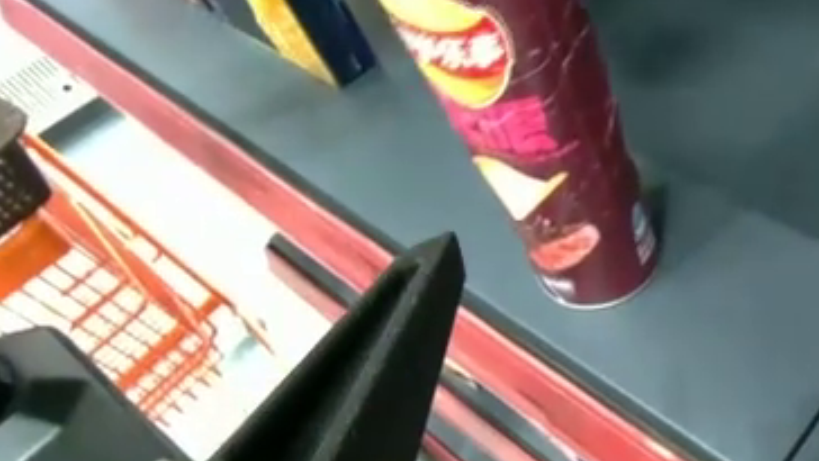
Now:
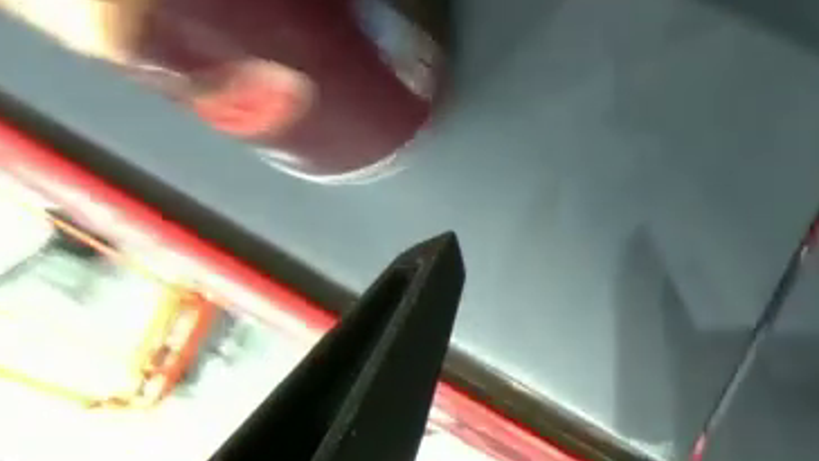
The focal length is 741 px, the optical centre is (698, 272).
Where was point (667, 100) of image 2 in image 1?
[779, 283]
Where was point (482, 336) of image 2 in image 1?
[650, 401]
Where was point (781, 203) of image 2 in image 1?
out of view
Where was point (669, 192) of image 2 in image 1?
[774, 332]
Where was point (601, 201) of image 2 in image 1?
[733, 334]
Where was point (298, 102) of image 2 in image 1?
[583, 251]
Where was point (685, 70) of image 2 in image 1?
[791, 268]
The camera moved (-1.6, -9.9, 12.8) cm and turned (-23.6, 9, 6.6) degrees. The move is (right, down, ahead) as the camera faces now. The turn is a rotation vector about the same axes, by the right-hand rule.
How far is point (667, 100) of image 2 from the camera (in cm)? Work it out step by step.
In image 1: (779, 283)
Lens distortion: small
Corrected for the turn = (779, 283) rotated by (23.6, -9, -6.6) degrees = (645, -41)
Shift in y = -41 - 100 = -141 px
Pixels from centre = -41 - 272 = -313 px
Depth = (focal length × move down - pixels from centre × move ahead) / shift = (741 × (-9.9) - (-313) × 12.8) / (-141) = (-7335.9 - (-4006.4)) / (-141) = -3329.5 / (-141) = 23.6 cm
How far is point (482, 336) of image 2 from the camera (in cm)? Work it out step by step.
In image 1: (650, 401)
Lens distortion: small
Corrected for the turn = (650, 401) rotated by (23.6, -9, -6.6) degrees = (526, 102)
Shift in y = 102 - 336 = -234 px
Pixels from centre = 102 - 272 = -170 px
Depth = (focal length × move down - pixels from centre × move ahead) / shift = (741 × (-9.9) - (-170) × 12.8) / (-234) = (-7335.9 - (-2176)) / (-234) = -5159.9 / (-234) = 22.1 cm
